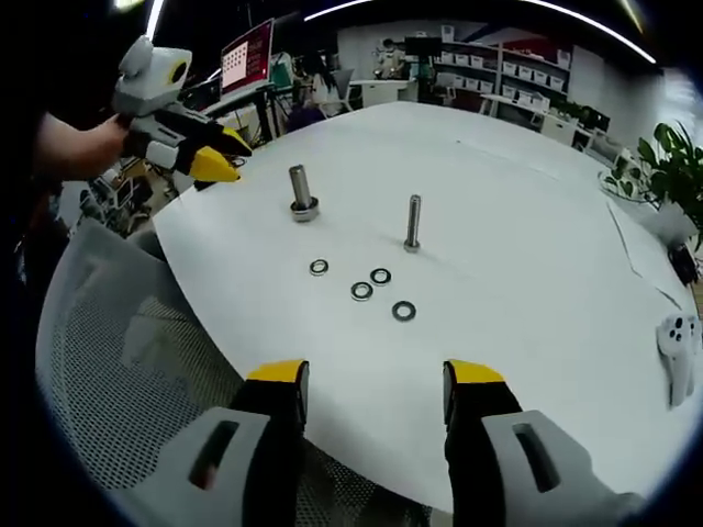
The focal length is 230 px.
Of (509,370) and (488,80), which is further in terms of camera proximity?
(488,80)

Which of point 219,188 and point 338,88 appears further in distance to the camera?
point 338,88

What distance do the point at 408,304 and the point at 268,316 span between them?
0.398 ft

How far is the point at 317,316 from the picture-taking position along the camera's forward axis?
0.186 meters

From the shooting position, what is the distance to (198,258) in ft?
0.817

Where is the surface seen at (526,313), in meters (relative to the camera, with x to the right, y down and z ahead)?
(0.144, 0.046, 0.169)

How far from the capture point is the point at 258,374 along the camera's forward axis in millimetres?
84

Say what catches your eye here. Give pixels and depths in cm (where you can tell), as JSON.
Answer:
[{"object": "mesh chair", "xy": [121, 362]}, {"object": "threaded stud", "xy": [412, 223], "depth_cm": 21.0}, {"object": "desk", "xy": [516, 253], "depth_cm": 21.9}]

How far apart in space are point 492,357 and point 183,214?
20.56 inches

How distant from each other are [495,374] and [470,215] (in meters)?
0.230

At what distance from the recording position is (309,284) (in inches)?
8.26

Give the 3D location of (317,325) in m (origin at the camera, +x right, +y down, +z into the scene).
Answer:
(-0.039, 0.052, 0.180)

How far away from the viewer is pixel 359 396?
0.139m

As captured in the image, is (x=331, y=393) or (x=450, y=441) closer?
(x=450, y=441)

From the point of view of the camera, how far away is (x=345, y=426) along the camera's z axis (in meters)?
0.124

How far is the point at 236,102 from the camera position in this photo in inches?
19.00

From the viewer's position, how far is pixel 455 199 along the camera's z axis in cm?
29.5

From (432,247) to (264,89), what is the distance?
671mm
